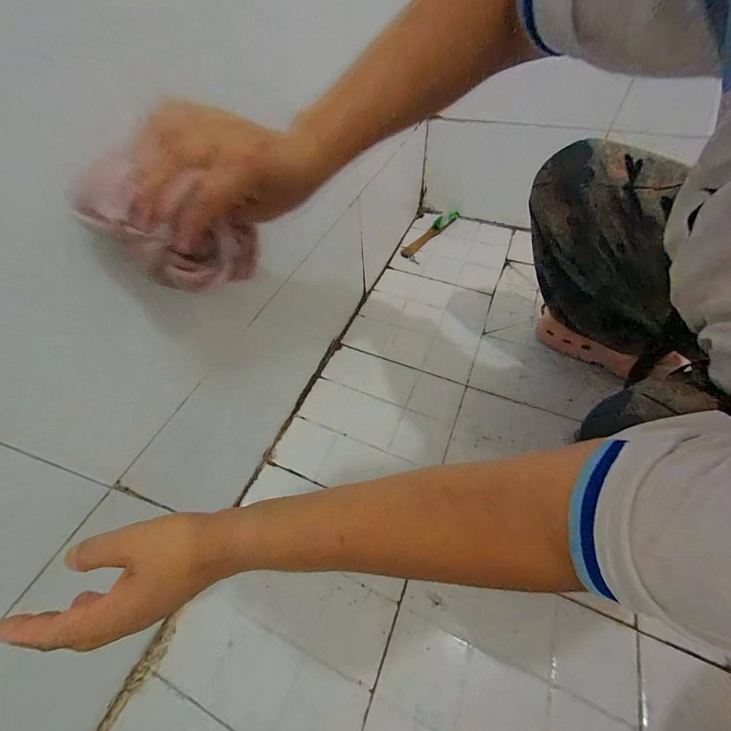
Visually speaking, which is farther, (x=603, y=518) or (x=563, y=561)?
(x=563, y=561)

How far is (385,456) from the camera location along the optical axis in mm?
585

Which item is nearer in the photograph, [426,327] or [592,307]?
[592,307]

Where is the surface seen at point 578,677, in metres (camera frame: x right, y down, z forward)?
(0.270, 0.396, 0.406)

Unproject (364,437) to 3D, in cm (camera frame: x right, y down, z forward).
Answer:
(-0.1, 13.7, 60.9)

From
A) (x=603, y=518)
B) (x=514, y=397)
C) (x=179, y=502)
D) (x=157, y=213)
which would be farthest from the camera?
(x=514, y=397)

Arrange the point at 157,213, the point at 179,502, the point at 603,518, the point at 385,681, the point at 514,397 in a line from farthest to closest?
the point at 514,397 → the point at 179,502 → the point at 385,681 → the point at 157,213 → the point at 603,518

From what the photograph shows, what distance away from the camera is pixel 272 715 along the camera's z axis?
398 millimetres

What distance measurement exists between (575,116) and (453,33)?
76.7 cm

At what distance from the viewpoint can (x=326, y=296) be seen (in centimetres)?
69.2

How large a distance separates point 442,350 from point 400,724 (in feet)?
1.930

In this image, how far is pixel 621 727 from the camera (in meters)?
0.377

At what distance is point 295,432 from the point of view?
24.17 inches

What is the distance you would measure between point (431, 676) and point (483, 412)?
16.04 inches

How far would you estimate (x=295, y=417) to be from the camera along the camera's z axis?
0.633 meters

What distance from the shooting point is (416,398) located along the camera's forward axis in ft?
2.144

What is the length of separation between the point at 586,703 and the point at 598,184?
2.128ft

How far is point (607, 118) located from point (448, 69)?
0.773 metres

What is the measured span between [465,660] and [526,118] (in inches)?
43.65

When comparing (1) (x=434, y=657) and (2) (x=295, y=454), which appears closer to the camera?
(1) (x=434, y=657)

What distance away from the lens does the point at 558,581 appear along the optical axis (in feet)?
0.652

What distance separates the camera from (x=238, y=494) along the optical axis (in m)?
0.545

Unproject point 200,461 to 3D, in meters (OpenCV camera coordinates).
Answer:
(-0.274, 0.159, 0.532)
